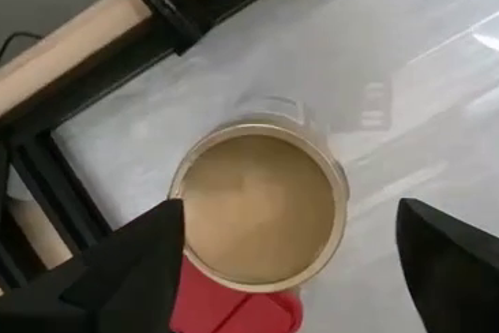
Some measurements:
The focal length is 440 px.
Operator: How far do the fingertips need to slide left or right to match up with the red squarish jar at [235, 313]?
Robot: 1.9 cm to the left
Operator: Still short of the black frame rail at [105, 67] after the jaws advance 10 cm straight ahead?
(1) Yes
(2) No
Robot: 1
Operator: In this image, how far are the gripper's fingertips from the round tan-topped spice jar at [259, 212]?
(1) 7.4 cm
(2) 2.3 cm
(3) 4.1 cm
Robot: 3
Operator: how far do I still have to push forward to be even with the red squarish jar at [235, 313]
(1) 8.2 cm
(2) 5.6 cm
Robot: 2
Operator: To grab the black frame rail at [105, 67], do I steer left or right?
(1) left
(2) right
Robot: 1
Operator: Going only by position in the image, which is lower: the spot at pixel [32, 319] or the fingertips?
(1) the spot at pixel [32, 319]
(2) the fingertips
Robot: 1
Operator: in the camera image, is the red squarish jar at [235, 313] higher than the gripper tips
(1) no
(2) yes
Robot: 1
